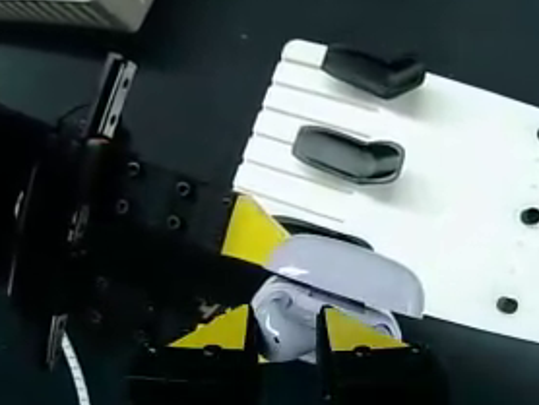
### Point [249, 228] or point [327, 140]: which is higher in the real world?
Point [249, 228].

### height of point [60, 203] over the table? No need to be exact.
6 inches.

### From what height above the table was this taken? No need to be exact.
11 inches.

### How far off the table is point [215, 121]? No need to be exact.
0 inches.

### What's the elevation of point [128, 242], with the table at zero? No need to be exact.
6 inches.

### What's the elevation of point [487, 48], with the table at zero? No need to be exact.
0 inches.

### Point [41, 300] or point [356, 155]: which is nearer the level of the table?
Point [356, 155].

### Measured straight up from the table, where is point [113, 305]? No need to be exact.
6 inches.

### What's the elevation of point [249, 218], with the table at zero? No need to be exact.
6 inches.

